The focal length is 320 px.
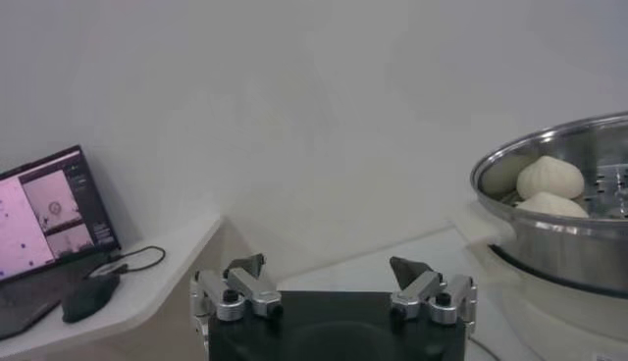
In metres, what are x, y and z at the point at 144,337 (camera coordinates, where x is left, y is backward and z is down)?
(0.464, -0.869, 0.424)

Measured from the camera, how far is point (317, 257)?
30.53 inches

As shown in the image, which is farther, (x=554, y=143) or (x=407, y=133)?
(x=407, y=133)

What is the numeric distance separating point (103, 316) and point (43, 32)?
60.8cm

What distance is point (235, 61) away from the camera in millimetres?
667

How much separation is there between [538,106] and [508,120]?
5.7 centimetres

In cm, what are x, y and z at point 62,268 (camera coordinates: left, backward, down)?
(59.4, -74.9, 20.3)

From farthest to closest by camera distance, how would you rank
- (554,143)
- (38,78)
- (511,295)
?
(38,78) > (554,143) > (511,295)

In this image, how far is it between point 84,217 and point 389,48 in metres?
0.768

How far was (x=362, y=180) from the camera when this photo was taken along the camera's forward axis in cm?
72.1

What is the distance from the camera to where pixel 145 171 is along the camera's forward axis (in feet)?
2.429

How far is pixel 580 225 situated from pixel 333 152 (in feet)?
1.598

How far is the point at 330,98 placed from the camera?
0.677 meters

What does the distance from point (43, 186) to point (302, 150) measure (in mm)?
602

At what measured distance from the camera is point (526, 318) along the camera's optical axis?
384 millimetres

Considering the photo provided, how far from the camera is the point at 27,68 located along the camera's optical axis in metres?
0.692

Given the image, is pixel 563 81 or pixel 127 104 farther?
pixel 127 104

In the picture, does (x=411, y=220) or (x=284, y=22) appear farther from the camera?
(x=411, y=220)

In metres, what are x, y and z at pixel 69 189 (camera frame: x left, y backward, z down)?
(0.561, -0.728, 0.018)

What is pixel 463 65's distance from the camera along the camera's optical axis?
0.641 metres

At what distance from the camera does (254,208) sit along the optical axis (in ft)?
2.464

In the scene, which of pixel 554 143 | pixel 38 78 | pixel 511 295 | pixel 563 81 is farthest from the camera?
pixel 38 78

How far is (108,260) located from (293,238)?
409 mm
